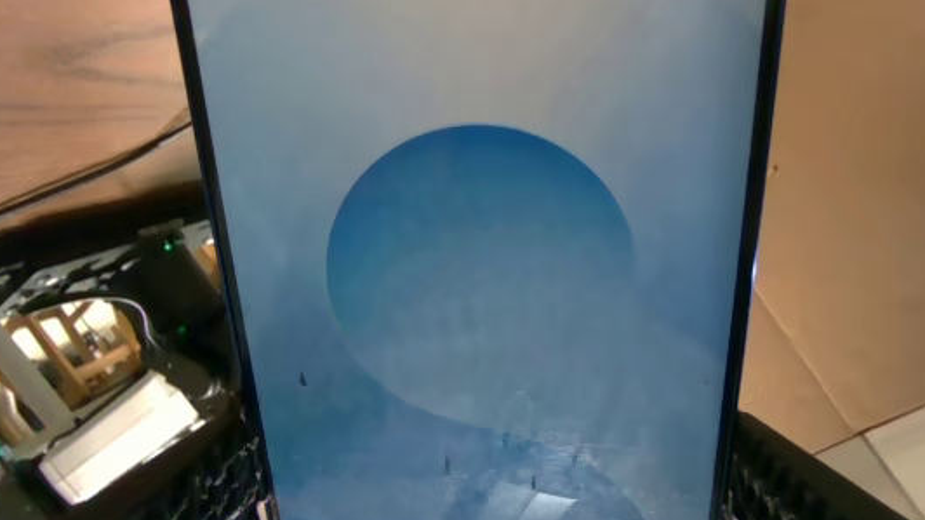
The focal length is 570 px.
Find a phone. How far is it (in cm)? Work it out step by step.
Position in the image: (482, 91)
Edge pixels: (218, 240), (755, 240)
Apparent size = 755 - 218 = 537 px
Real size ~ 7.4 cm
Depth = focal length * real size / apparent size = 570 * 7.4 / 537 = 7.9 cm
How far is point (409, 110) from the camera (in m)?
0.072
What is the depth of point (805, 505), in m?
0.068
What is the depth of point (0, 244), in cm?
32.4
